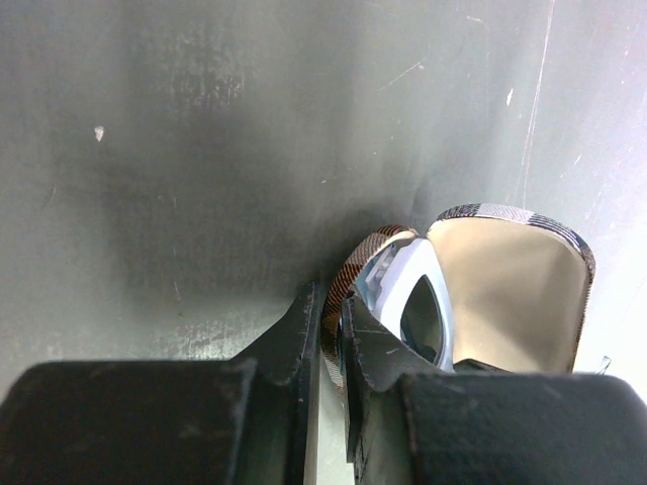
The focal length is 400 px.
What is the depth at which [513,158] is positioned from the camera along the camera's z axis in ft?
0.67

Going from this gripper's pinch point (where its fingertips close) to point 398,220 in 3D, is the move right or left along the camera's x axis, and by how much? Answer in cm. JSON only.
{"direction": "right", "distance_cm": 2.9}

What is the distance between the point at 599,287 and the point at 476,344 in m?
0.37

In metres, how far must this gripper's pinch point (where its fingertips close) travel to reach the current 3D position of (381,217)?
0.04

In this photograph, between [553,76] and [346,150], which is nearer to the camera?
[346,150]

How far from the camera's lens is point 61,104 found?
0.266 feet

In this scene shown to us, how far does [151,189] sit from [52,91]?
2.9cm

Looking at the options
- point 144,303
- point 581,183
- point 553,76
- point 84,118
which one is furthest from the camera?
point 581,183

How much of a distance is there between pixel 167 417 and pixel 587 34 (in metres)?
0.26

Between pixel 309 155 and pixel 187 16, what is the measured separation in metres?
0.05

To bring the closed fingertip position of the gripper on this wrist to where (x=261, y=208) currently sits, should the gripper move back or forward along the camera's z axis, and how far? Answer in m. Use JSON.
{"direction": "back", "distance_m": 0.027}

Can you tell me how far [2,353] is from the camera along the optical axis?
0.09 metres

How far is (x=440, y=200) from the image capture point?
180 millimetres

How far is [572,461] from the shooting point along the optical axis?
29 millimetres

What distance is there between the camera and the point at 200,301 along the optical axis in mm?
122

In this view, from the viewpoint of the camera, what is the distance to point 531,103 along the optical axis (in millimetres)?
195

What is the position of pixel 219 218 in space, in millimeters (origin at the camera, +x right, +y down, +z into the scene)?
(-32, -7, 115)

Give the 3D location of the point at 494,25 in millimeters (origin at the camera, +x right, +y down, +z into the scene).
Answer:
(66, -86, 154)

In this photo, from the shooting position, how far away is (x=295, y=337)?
93mm

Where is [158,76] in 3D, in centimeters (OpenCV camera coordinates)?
(-3.9, -3.8, 9.0)

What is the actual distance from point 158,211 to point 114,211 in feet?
0.03

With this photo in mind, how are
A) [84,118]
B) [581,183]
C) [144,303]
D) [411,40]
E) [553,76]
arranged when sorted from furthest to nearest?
1. [581,183]
2. [553,76]
3. [411,40]
4. [144,303]
5. [84,118]

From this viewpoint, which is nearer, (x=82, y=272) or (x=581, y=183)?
(x=82, y=272)

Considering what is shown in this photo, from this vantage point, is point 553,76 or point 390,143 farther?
point 553,76

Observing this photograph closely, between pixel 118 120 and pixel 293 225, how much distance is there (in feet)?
0.20

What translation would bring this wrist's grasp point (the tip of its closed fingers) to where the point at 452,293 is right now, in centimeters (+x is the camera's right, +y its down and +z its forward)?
(5.1, 0.2, 1.6)

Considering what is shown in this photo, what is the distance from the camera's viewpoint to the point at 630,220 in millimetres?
408
